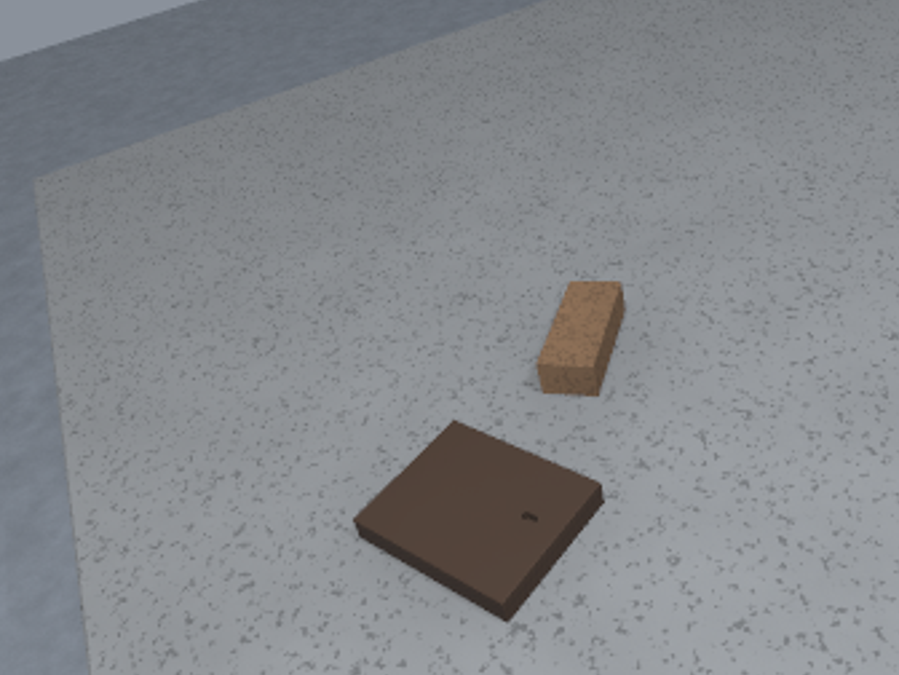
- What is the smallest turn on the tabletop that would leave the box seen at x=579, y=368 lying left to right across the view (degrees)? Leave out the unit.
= 70
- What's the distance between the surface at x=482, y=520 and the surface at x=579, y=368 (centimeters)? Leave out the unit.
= 9.4
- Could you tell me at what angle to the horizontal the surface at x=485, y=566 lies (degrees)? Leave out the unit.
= 0
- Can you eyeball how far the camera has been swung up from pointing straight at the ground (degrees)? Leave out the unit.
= 54
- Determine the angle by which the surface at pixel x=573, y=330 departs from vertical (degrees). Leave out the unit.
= 90
